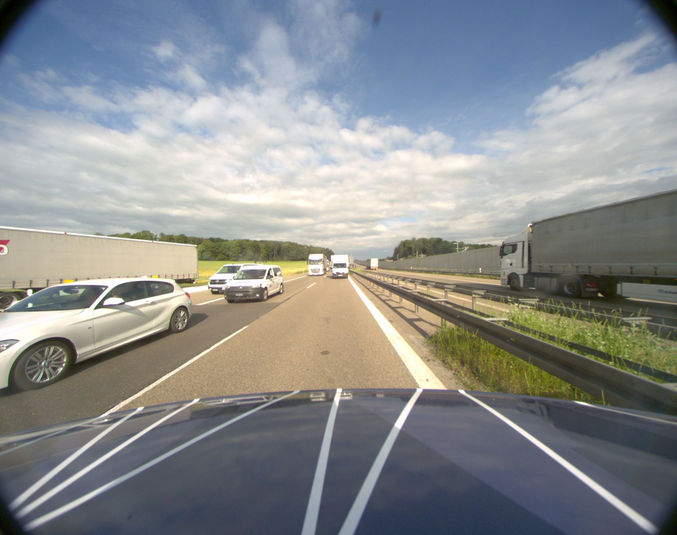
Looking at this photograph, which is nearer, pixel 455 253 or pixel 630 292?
pixel 630 292

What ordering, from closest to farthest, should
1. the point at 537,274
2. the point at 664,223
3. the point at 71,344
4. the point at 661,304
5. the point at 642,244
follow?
the point at 71,344, the point at 664,223, the point at 642,244, the point at 661,304, the point at 537,274

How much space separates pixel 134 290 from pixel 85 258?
595 inches

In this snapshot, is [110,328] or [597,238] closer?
[110,328]

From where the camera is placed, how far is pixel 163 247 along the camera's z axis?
19.5 metres

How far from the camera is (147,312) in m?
4.99

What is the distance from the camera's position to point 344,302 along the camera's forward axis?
10887 mm

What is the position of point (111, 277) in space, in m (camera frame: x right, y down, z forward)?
(-15.38, 0.49, 16.01)

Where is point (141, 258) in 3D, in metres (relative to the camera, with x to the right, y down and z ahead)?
(-14.96, -0.90, 17.90)

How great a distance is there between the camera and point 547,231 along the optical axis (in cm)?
1259

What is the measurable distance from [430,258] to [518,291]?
49.3 m

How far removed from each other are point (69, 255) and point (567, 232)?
27420 mm

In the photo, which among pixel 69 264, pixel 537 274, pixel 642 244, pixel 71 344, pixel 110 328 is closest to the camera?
pixel 71 344

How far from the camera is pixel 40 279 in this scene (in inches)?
509

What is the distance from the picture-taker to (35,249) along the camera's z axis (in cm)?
1277

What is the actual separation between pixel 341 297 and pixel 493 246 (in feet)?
119

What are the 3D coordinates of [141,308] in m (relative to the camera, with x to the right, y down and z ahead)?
(-4.09, 0.80, 4.90)

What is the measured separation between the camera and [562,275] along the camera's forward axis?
11.6m

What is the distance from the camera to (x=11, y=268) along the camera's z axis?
11976 mm

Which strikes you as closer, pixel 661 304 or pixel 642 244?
pixel 642 244

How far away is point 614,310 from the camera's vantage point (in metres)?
8.67

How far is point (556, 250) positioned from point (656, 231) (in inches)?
157

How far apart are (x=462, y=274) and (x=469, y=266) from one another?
7225 mm
